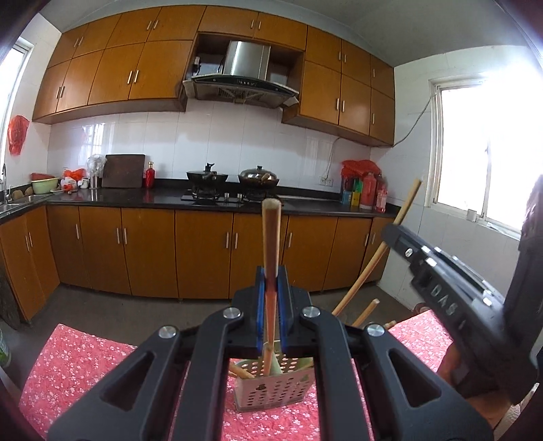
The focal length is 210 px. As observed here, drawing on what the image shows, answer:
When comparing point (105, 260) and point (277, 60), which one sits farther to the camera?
point (277, 60)

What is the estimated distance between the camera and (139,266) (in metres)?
1.249

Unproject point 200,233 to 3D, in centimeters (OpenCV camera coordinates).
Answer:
(-46.3, 7.6, 132.6)

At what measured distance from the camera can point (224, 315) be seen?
0.075m

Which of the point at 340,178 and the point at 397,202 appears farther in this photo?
the point at 340,178

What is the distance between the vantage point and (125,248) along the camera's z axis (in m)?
1.186

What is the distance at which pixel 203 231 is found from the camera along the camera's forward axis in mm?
1330

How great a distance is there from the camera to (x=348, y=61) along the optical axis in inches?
57.97

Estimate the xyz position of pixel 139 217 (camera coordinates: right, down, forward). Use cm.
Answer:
(-85.4, -2.9, 117.2)

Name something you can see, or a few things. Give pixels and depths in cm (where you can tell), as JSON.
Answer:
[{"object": "desk", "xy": [78, 360]}, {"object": "green chopstick holder", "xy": [272, 387], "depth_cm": 24.1}]

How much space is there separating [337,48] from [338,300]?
2403mm

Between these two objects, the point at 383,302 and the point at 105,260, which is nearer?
the point at 105,260

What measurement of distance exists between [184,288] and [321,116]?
1753 mm

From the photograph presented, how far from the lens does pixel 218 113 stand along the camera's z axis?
1.676 metres

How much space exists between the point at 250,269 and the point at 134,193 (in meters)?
1.094

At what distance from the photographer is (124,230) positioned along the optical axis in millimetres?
1157

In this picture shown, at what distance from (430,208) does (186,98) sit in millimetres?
2366

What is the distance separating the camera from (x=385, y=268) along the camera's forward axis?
1.961 meters
